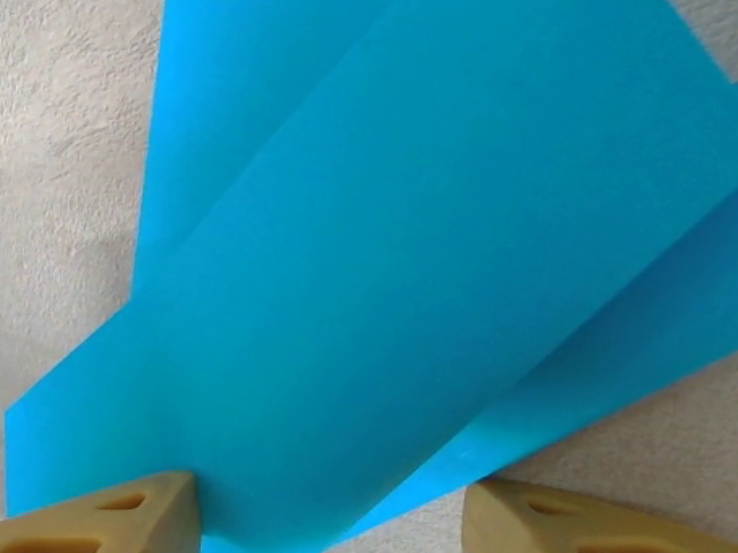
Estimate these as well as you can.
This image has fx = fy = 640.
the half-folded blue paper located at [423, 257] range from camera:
60 millimetres
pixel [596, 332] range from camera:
66 millimetres
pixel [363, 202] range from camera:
61 millimetres
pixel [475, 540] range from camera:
95 millimetres
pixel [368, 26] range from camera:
63 millimetres
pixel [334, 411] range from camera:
72 millimetres
